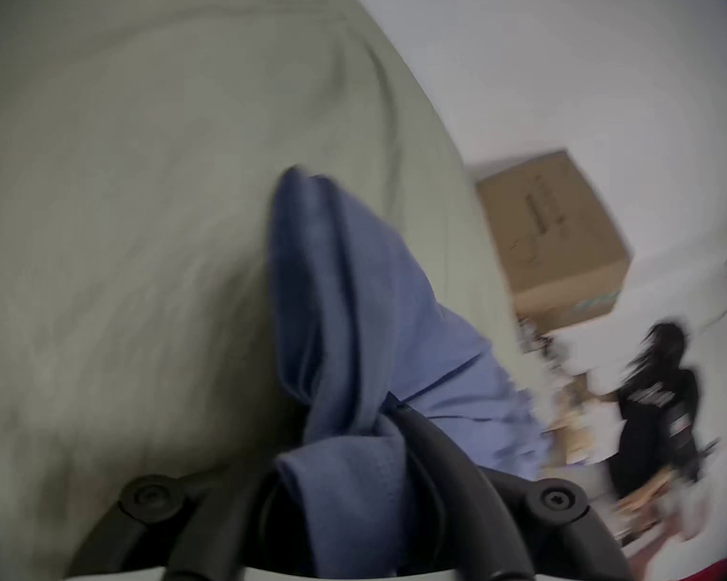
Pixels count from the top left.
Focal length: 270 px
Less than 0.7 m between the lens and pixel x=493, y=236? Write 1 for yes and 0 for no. 0
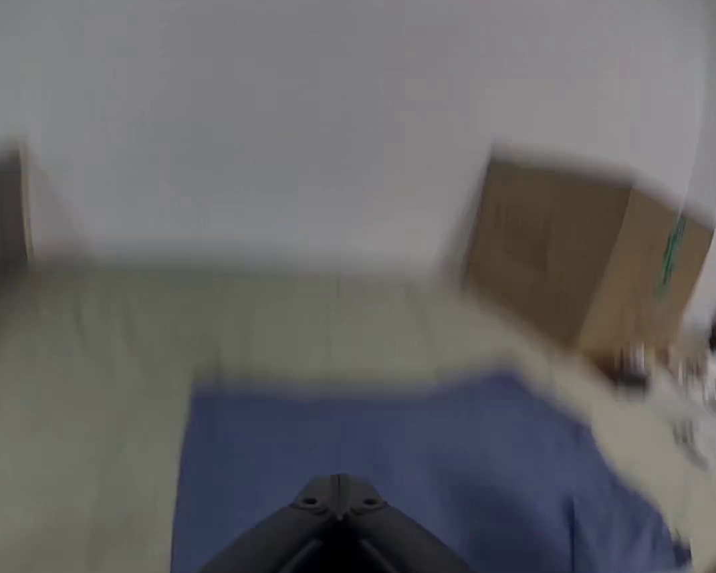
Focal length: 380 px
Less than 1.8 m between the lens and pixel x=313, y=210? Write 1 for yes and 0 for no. 1
